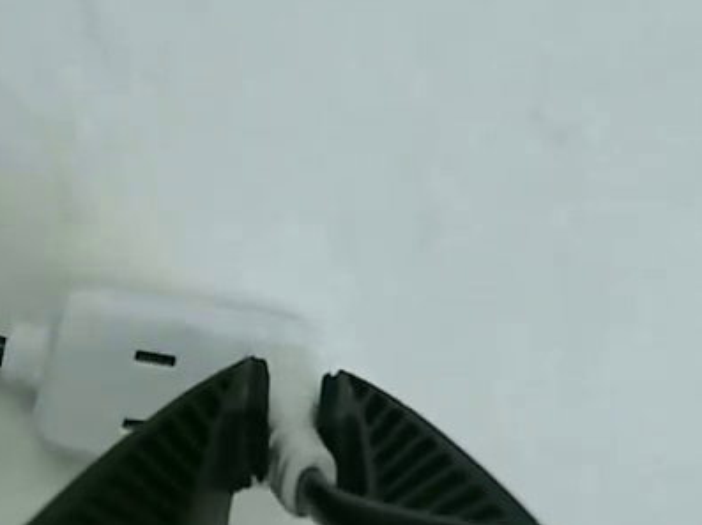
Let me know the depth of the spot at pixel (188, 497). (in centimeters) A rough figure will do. About 10 centimeters.
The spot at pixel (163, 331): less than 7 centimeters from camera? No.
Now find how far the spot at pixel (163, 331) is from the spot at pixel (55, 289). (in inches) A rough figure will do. About 1 inch.
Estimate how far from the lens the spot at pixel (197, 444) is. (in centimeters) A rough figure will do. About 11 centimeters.
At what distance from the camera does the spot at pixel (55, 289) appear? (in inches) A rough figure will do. About 6 inches.
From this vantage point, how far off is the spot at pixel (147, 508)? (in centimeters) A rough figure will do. About 10 centimeters.
